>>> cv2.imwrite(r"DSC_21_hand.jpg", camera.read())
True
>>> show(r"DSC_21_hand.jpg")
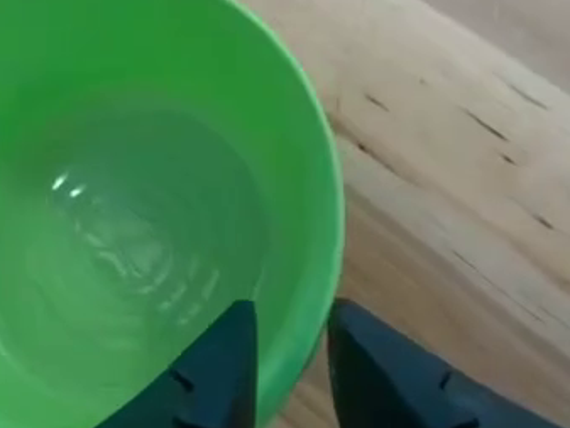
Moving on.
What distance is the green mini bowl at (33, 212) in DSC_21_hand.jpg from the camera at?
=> 142 millimeters
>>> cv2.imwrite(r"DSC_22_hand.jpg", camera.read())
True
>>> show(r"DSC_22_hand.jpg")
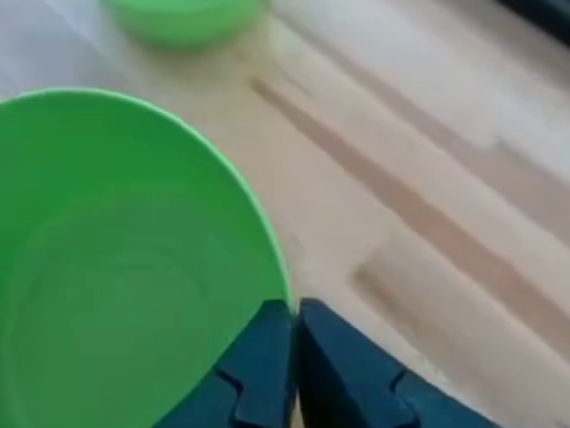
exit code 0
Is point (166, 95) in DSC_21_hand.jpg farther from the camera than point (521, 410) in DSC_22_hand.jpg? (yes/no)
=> no
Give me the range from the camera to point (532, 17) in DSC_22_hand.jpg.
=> 318 millimeters
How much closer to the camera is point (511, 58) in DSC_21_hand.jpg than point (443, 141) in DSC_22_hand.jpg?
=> 129 millimeters
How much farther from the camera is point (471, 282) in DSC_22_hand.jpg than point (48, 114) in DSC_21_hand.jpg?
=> 120 millimeters
